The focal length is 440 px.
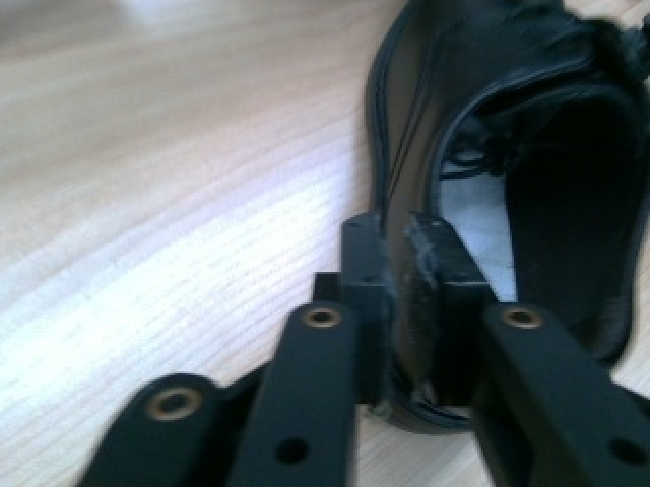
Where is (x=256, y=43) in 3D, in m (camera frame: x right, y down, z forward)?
(-0.037, -0.109, 0.242)

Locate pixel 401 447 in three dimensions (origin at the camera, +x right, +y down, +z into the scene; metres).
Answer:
(0.033, 0.088, 0.188)

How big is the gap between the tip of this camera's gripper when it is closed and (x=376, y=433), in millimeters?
111

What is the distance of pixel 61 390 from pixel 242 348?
0.067 m

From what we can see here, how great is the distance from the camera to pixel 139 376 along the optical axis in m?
0.176

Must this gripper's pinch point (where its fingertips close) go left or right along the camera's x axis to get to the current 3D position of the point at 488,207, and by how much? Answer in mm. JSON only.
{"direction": "right", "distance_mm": 73}

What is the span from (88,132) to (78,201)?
0.034 m

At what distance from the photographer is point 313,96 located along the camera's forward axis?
23.8 centimetres

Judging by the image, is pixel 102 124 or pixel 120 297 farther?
pixel 102 124

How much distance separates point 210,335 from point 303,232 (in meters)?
0.063

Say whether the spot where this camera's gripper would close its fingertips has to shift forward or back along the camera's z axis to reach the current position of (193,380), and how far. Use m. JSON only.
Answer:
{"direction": "back", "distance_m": 0.046}

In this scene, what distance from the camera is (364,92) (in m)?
0.247

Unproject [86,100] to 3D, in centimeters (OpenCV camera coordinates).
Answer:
(-11.1, -6.7, 21.0)

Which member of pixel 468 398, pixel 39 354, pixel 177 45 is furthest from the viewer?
pixel 177 45

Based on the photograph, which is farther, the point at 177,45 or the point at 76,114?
the point at 177,45

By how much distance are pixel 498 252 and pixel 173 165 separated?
0.168 m

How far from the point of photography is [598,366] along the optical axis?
2.37 inches

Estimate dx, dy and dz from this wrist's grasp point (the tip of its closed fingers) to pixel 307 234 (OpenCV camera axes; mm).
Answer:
(-24, -6, 100)

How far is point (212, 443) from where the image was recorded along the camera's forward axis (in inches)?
2.24

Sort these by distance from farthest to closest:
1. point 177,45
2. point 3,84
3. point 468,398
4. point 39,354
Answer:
point 177,45 → point 3,84 → point 39,354 → point 468,398

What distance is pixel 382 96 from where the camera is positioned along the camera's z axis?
0.233 m

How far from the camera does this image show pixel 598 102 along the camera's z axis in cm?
16.6

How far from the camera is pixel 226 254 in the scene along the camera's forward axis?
0.199 metres

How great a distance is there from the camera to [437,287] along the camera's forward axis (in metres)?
0.081

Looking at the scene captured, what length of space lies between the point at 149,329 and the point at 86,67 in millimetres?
131

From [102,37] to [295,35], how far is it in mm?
98

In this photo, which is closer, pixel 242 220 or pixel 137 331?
pixel 137 331
